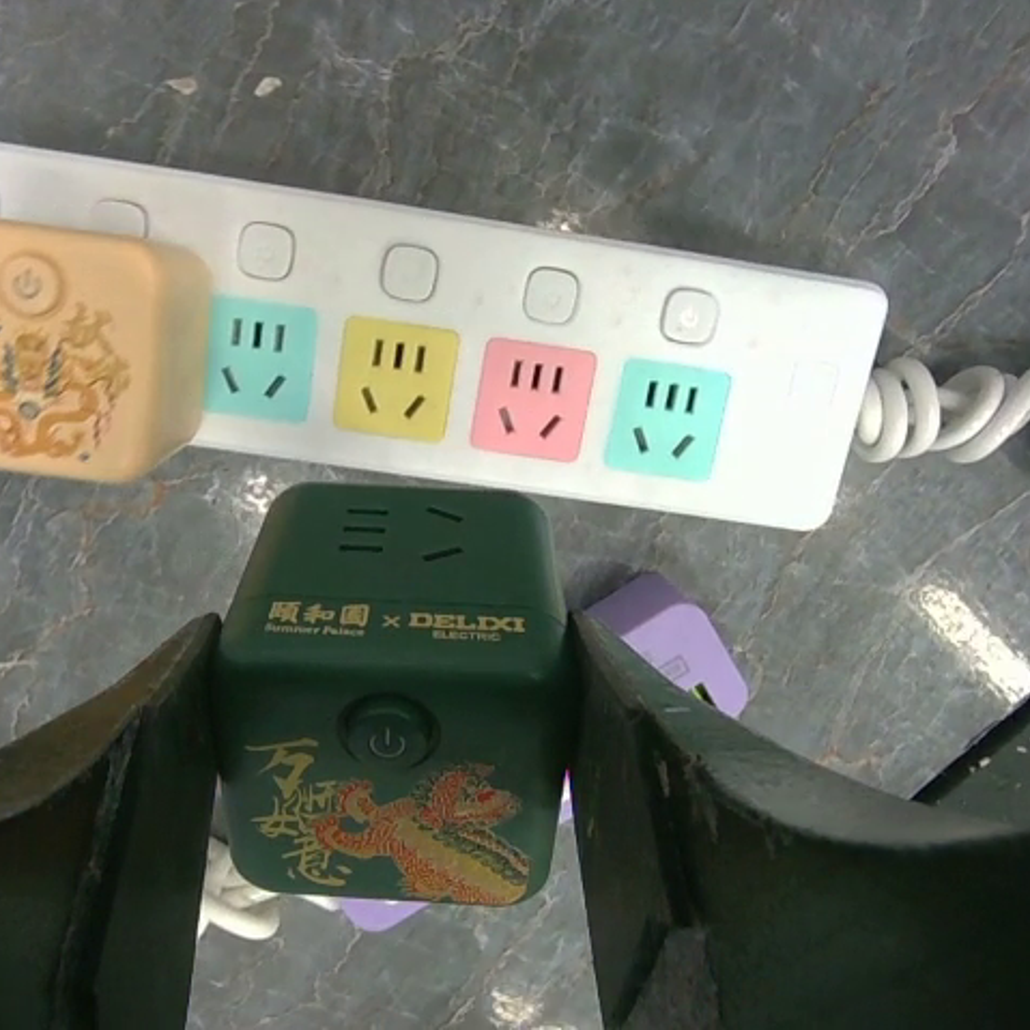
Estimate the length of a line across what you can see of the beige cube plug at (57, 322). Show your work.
Actual size ≈ 5.5 cm
Endpoints: (41, 474), (67, 230)
Size in pixels = √((67 - 41)² + (474 - 230)²) = 245 px
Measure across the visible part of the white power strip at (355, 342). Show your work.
Actual size ≈ 7.6 cm
Endpoints: (337, 463), (378, 202)
Size in pixels = √((378 - 337)² + (463 - 202)²) = 264 px
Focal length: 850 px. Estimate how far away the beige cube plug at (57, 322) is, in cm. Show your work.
Depth = focal length × actual size / size in pixels = 850 × 5.5 / 245 = 19.1 cm
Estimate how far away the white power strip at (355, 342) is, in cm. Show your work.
Depth = focal length × actual size / size in pixels = 850 × 7.6 / 264 = 24.5 cm
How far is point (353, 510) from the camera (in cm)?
15.6
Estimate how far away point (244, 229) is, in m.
0.239
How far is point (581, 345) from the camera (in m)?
0.250
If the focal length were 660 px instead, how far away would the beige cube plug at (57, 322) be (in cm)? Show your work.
Depth = focal length × actual size / size in pixels = 660 × 5.5 / 245 = 14.8 cm
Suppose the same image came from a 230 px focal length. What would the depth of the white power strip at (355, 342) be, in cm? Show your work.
Depth = focal length × actual size / size in pixels = 230 × 7.6 / 264 = 6.6 cm
